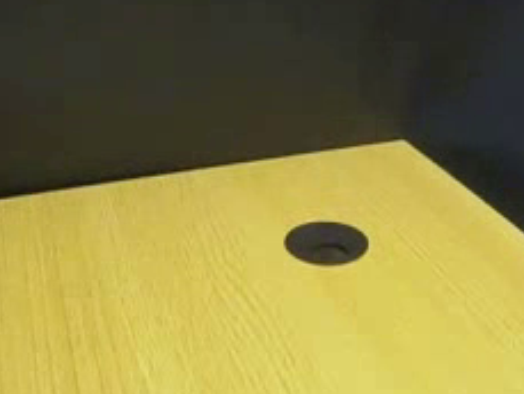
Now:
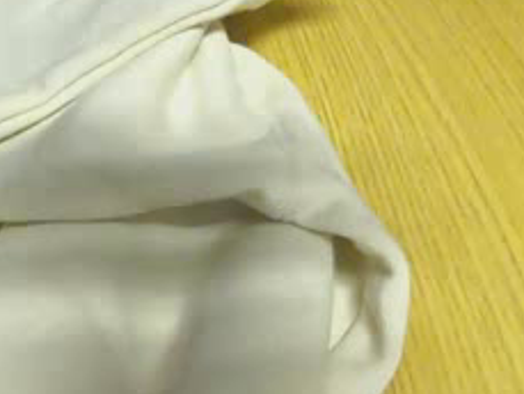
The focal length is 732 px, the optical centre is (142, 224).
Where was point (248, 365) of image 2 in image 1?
out of view
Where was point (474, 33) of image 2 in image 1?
[49, 369]
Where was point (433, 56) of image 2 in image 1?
out of view
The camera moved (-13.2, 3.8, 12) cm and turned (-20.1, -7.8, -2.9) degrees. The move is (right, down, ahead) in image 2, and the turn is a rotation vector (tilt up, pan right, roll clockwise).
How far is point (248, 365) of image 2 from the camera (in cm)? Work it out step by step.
Same point in image 1: out of view, so can't triangulate
Depth by eye ≈ 16.2 cm
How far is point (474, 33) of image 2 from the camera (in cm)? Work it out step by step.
Same point in image 1: (49, 369)
Lens distortion: too large to triangulate
Depth by eye ≈ 26.7 cm
